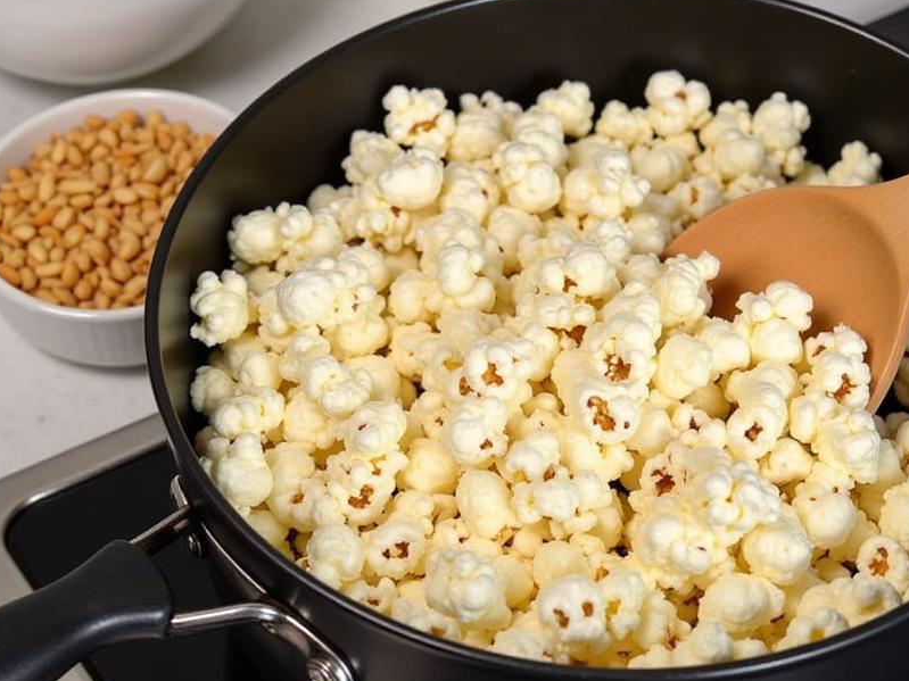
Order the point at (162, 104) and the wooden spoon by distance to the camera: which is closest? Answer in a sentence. Of the wooden spoon and the point at (162, 104), the one nearer the lens is the wooden spoon.
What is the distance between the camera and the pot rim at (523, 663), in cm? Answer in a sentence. The pot rim at (523, 663) has a depth from the camera of 58.6 centimeters.
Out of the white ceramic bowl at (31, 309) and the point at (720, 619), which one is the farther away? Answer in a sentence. Of the white ceramic bowl at (31, 309) and the point at (720, 619), the camera is farther from the white ceramic bowl at (31, 309).
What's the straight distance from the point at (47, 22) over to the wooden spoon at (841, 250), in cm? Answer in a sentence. The vector from the point at (47, 22) to the wooden spoon at (841, 250) has a length of 28.3 centimeters.
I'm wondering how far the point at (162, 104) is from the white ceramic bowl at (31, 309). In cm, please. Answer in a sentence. The distance separating the white ceramic bowl at (31, 309) and the point at (162, 104) is roughly 9.8 centimeters.
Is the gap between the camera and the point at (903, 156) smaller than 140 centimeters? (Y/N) Y.
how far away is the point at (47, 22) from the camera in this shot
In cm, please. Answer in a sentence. Seen from the camera, the point at (47, 22) lies at a depth of 81.9 centimeters.
